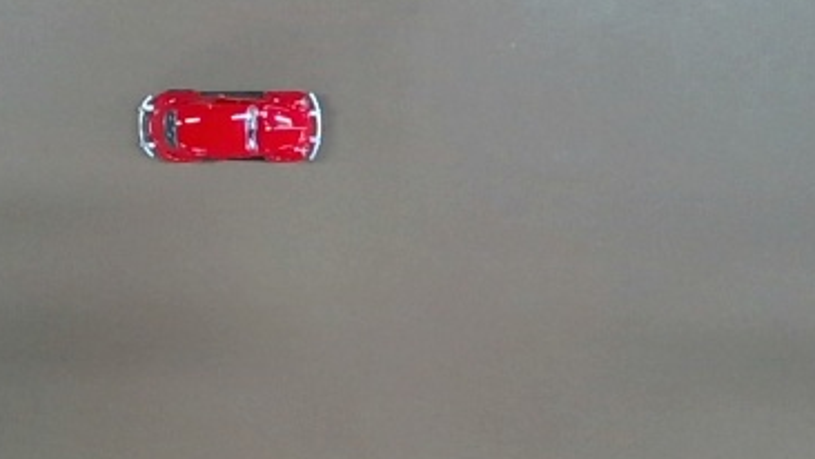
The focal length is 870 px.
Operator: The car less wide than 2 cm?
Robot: no
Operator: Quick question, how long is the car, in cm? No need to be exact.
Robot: 12 cm
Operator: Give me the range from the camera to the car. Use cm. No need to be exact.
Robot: 53 cm
